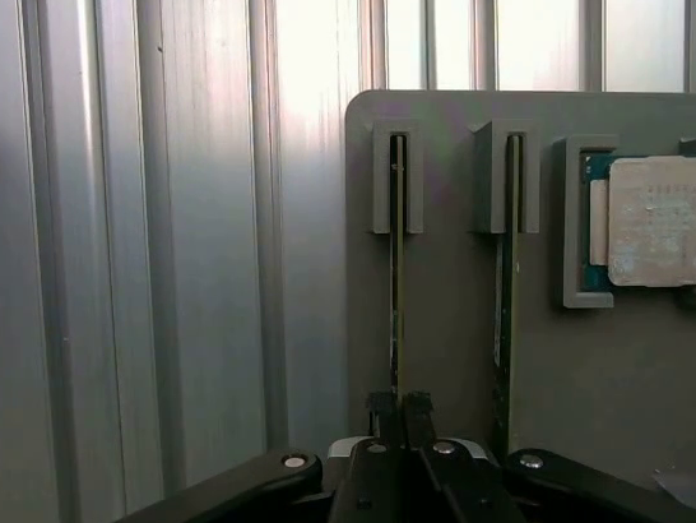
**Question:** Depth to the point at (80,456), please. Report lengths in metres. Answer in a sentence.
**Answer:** Measured from the camera, the point at (80,456) is 0.191 m away.

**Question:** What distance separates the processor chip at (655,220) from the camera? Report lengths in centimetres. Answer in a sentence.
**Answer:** From where the picture was taken, the processor chip at (655,220) is about 15.9 cm away.

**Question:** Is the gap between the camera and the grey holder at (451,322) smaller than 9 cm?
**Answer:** no

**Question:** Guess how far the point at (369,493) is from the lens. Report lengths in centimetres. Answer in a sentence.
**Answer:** The point at (369,493) sits 8.9 cm from the camera.

